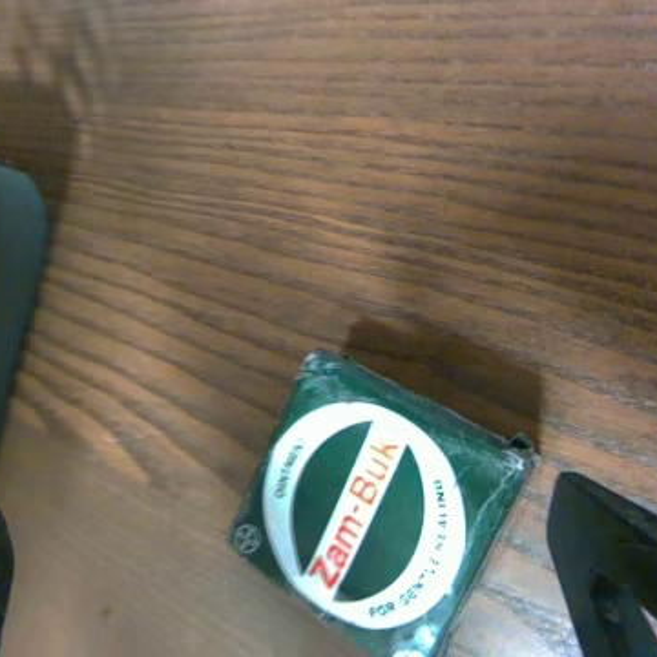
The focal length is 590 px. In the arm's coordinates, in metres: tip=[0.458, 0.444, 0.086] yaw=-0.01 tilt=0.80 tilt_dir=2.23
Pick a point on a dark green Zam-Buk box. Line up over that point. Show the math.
Dark green Zam-Buk box: at (387, 482)
Where the gripper would land: (397, 503)
Error right in the image ≈ -0.002 m
Error up in the image ≈ 0.005 m
Image right, in the arm's axes = (cos(yaw), sin(yaw)) = (cos(-0.01), sin(-0.01)) = (1.000, -0.010)
Image up, in the arm's axes = (-sin(yaw), cos(yaw)) = (0.010, 1.000)
Move = error right × image right + error up × image up = -0.002 × (1.000, -0.010) + 0.005 × (0.010, 1.000) = (-0.002, 0.005) m
New position = tip + move = (0.458, 0.444) + (-0.002, 0.005) = (0.456, 0.449) m
Distance to move = √((-0.002)² + 0.005²) = 0.005 m
Lined up before moving (within 0.02 m)? 0.005 < 0.02, so yes
